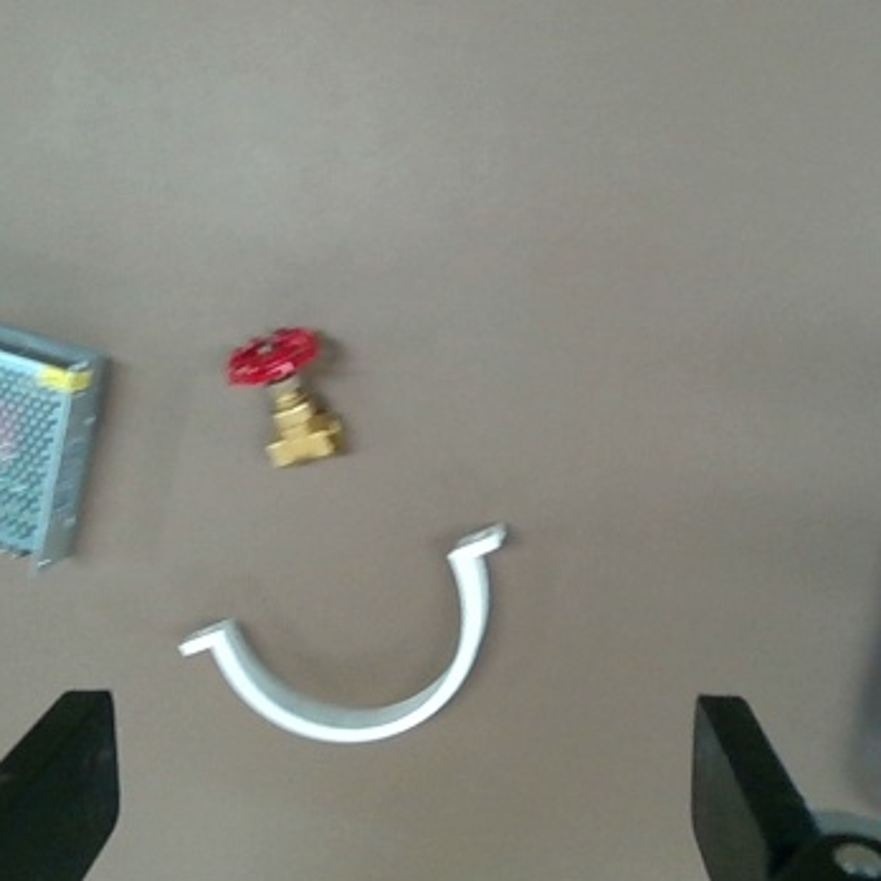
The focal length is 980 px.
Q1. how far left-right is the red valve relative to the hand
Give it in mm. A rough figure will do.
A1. 89 millimetres to the left.

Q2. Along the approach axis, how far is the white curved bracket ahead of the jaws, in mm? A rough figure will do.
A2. About 396 millimetres.

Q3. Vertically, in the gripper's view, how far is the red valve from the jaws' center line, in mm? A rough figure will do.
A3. 43 millimetres up.

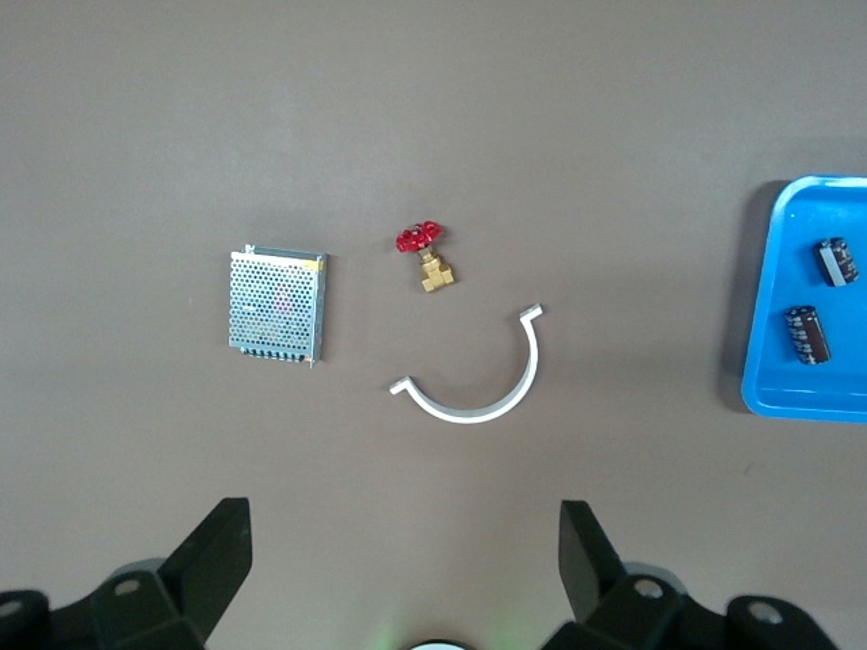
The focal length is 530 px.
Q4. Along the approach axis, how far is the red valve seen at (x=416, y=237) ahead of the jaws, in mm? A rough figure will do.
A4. About 413 millimetres.

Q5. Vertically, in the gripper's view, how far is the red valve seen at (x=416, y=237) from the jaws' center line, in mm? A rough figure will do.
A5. 127 millimetres up.

